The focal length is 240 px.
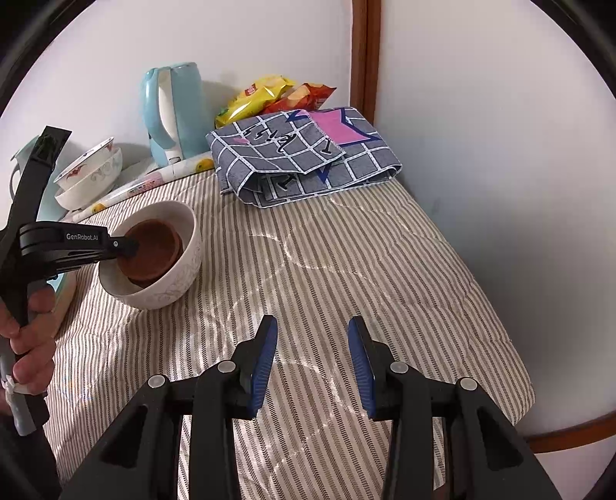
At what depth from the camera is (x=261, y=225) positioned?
27.9cm

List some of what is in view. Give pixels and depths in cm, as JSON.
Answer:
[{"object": "white bowl", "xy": [169, 296], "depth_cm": 18.2}]

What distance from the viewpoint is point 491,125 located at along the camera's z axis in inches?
8.97

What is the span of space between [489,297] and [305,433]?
1.207ft

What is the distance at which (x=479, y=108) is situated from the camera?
234 millimetres

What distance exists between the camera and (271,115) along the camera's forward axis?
0.330 metres

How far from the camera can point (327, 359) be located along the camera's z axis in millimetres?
186

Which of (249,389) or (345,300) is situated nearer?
(249,389)

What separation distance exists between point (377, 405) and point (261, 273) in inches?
7.58

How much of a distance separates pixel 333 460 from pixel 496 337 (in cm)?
20.2

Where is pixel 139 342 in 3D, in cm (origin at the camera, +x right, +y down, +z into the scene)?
(-17.6, 8.1, 18.4)

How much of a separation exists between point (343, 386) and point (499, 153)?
0.362 m

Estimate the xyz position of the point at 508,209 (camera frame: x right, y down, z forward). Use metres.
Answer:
(0.287, -0.078, 0.253)

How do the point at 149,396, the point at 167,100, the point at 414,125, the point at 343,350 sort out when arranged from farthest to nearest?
the point at 414,125 → the point at 167,100 → the point at 343,350 → the point at 149,396

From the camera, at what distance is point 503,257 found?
0.935 feet

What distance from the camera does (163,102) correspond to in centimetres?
26.7

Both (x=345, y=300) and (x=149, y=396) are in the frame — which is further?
(x=345, y=300)

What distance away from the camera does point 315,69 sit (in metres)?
0.437
